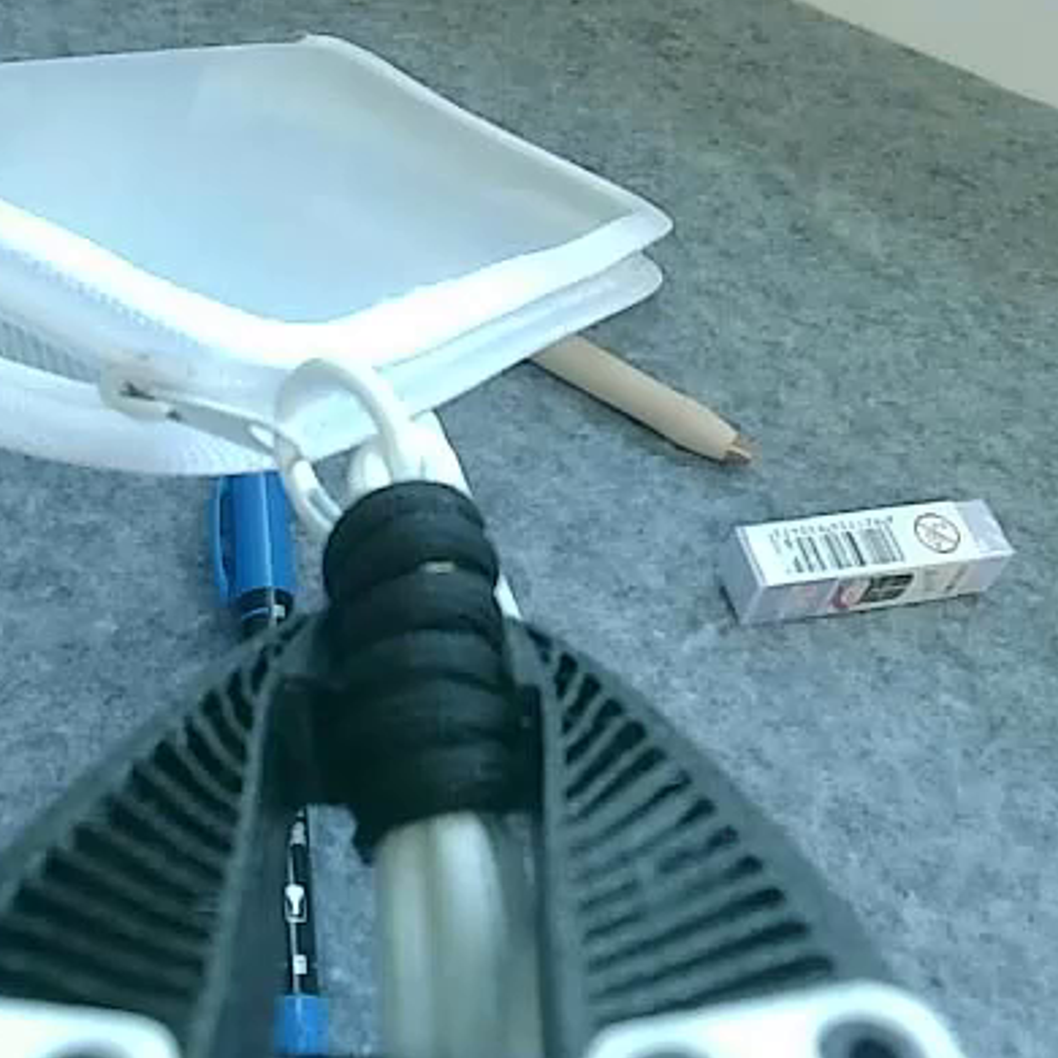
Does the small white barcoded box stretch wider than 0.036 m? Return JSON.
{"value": false}
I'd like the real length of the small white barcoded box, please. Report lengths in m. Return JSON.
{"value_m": 0.061}
